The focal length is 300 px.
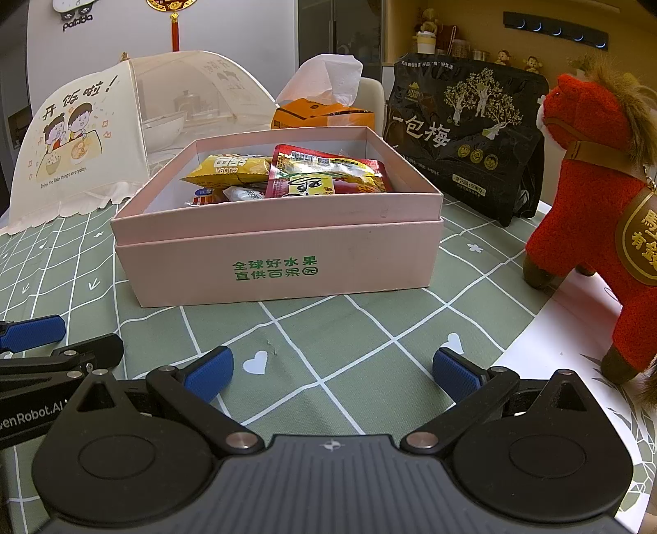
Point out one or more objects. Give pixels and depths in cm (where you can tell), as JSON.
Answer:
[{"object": "cream mesh food cover", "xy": [102, 139]}, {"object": "large black snack bag", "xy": [464, 136], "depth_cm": 28.8}, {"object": "yellow snack bag", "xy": [230, 168], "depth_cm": 23.7}, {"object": "pink cardboard box", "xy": [287, 255], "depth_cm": 17.1}, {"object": "red plush horse", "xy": [595, 214]}, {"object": "orange tissue box", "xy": [324, 112], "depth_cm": 37.6}]

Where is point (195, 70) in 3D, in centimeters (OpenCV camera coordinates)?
(-30.1, -45.2, 51.1)

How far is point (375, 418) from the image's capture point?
0.13 m

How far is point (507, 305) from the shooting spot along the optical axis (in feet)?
0.60

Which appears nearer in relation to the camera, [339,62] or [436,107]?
[436,107]

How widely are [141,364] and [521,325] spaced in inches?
9.18

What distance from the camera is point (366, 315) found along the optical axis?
7.11 inches

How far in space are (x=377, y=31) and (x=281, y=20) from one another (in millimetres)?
850

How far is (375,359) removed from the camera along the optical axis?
0.508ft

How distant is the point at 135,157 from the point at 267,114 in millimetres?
341

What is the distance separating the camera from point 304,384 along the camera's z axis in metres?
0.14

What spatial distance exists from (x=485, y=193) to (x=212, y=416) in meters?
0.31

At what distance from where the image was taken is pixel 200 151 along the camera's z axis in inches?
11.66

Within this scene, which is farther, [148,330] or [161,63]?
[161,63]

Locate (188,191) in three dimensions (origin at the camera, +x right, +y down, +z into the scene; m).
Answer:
(-0.142, -0.084, 0.272)

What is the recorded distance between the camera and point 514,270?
0.703 feet

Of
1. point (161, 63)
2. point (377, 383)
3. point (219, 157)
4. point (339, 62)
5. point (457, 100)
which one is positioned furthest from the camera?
point (161, 63)

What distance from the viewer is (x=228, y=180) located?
0.24m
